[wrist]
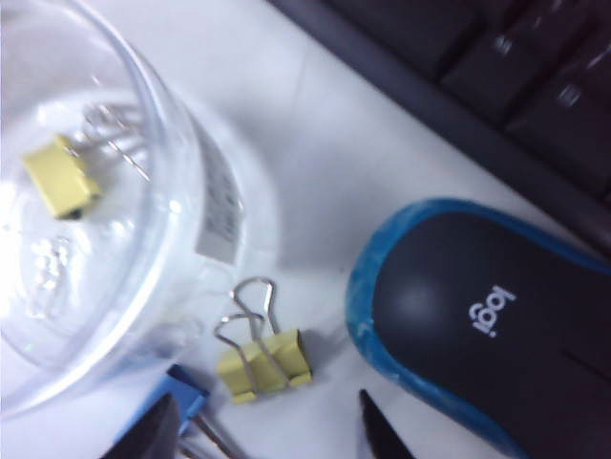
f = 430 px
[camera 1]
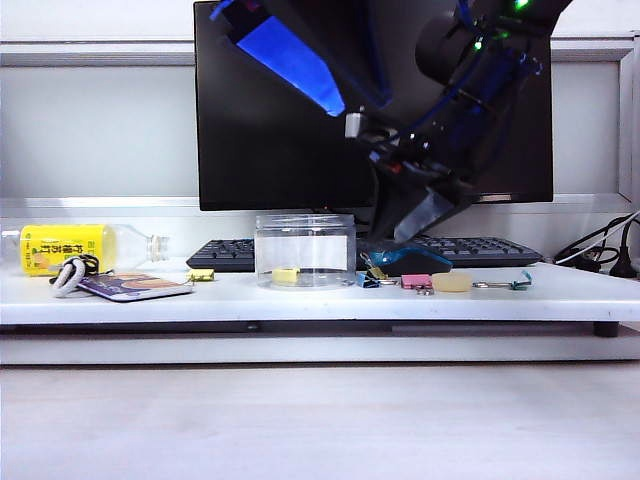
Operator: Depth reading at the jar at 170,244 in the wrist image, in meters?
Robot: 0.09
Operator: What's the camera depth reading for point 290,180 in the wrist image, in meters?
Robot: 0.15
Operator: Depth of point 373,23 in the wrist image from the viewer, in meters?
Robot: 0.14
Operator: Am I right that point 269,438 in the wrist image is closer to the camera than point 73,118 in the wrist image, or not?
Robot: Yes
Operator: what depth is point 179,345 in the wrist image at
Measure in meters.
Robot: 0.14
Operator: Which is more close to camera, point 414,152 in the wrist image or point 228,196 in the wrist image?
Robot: point 228,196 in the wrist image
